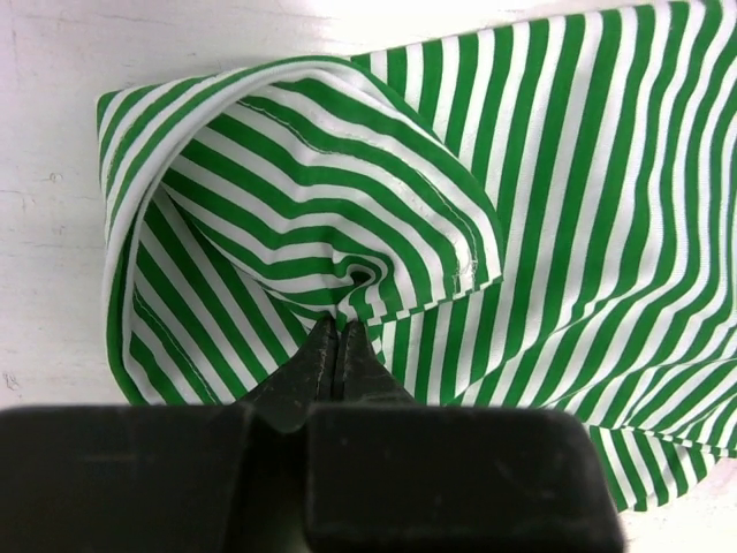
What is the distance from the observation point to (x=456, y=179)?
13.0 centimetres

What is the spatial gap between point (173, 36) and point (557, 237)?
0.126 m

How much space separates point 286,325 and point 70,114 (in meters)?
0.085

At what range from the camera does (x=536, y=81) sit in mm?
131

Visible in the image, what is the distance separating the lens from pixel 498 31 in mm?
126

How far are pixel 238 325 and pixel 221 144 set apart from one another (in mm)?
59

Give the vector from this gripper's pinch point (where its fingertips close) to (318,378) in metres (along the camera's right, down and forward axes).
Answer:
(-0.003, 0.003, -0.056)

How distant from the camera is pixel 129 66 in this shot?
0.380ft

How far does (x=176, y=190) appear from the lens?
12.6 centimetres

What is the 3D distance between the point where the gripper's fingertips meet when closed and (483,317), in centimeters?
4.8

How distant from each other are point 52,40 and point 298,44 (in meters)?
0.061

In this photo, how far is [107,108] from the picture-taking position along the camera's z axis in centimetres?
11.4

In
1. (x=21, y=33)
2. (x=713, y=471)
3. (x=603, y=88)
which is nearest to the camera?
(x=21, y=33)

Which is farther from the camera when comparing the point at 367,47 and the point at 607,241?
the point at 607,241

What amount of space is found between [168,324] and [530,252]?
0.120 meters

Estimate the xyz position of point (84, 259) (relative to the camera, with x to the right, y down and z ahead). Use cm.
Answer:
(-8.2, -0.6, 13.4)

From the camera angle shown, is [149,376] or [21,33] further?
[149,376]

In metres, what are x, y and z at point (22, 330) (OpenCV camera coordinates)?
(-0.106, 0.015, 0.140)

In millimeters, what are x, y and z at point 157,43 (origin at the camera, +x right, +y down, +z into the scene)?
(-52, -61, 115)

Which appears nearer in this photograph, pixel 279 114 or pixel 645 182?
pixel 279 114

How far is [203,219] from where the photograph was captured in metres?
0.130

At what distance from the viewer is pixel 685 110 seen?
13.9 centimetres

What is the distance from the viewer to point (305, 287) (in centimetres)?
13.7

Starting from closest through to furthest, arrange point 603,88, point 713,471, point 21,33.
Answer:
1. point 21,33
2. point 603,88
3. point 713,471

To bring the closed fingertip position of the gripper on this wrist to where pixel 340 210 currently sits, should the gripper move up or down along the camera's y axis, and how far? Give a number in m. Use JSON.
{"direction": "up", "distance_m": 0.037}

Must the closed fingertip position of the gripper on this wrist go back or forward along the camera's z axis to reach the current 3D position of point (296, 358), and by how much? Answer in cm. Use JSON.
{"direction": "back", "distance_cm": 4.4}
